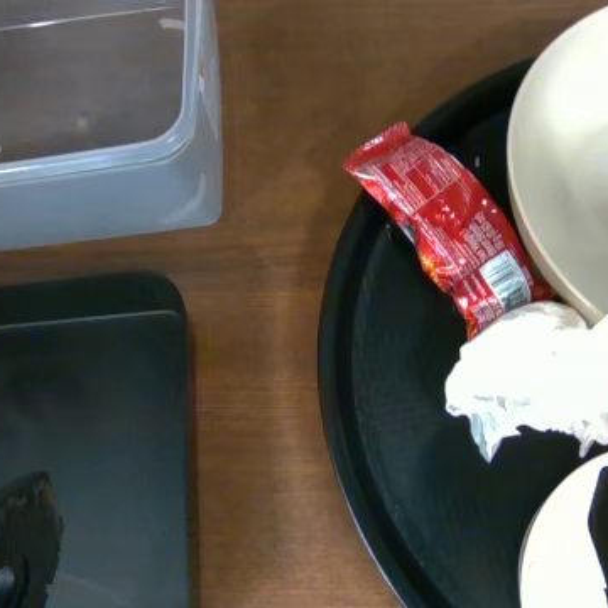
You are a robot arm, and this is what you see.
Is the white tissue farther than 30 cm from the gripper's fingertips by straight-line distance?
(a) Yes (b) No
(b) No

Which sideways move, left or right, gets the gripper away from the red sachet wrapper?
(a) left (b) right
(a) left

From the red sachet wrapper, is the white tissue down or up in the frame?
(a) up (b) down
(b) down

